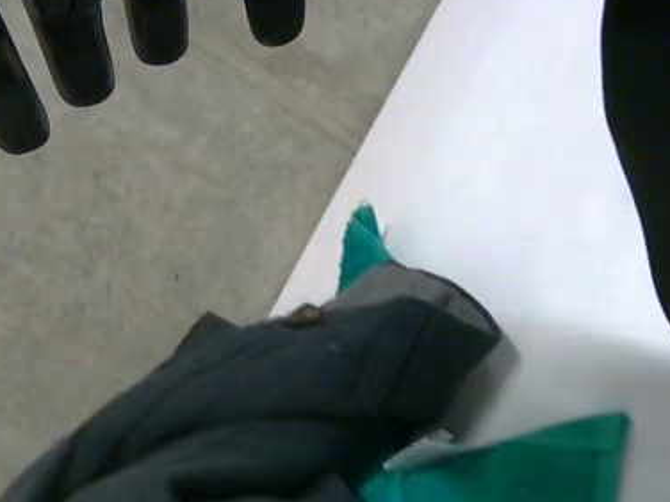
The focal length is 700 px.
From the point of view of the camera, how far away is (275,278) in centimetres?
71.3

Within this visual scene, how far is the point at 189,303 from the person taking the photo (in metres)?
0.69

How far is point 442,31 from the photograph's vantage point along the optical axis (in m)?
0.69

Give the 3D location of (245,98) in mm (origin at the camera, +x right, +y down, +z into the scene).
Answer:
(-88, -147, 690)

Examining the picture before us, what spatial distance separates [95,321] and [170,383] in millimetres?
382

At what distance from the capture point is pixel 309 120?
0.71 meters

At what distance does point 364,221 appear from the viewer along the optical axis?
517 millimetres

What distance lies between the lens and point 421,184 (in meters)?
0.54

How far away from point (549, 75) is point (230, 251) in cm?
35.5

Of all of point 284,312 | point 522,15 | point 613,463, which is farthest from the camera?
point 284,312

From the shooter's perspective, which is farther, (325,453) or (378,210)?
(378,210)

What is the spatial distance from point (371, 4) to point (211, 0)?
0.536 feet

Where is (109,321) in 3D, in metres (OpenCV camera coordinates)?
(-0.217, 0.068, 0.659)

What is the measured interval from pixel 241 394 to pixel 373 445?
63mm

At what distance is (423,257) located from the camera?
47.6 cm

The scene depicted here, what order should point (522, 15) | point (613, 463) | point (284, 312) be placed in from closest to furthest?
point (613, 463) < point (522, 15) < point (284, 312)

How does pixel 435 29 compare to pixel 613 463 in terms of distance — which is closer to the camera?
pixel 613 463

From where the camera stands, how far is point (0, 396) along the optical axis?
0.63 metres

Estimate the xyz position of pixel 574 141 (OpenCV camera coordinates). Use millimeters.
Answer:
(130, -59, 395)

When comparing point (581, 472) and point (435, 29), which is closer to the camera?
point (581, 472)

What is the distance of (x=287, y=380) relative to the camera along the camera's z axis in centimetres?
29.8

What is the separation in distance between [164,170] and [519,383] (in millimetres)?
444

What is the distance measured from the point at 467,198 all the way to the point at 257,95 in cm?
30.5
